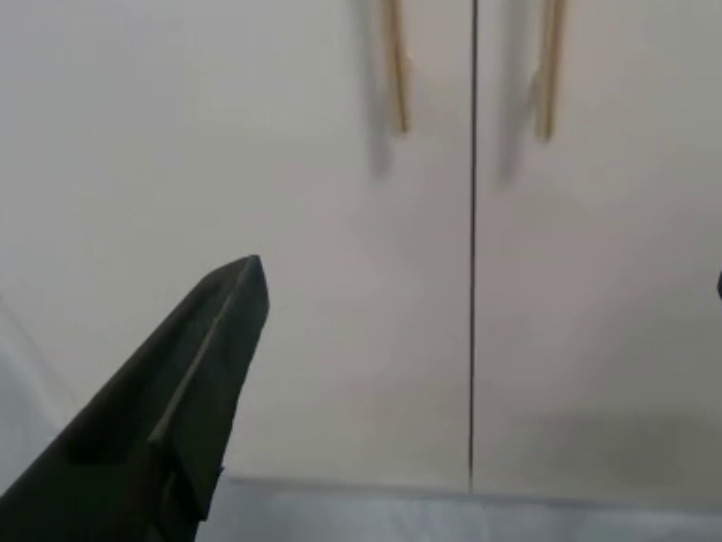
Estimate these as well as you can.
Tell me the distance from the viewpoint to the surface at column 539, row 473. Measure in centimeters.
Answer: 62.1 cm.
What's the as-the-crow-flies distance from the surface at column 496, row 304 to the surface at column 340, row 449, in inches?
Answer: 10.5 in.
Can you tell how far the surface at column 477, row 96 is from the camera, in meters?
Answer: 0.341 m.
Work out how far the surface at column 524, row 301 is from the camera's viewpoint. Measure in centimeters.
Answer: 44.6 cm.
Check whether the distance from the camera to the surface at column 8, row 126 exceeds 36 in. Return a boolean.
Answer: False
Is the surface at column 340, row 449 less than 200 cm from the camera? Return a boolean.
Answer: True
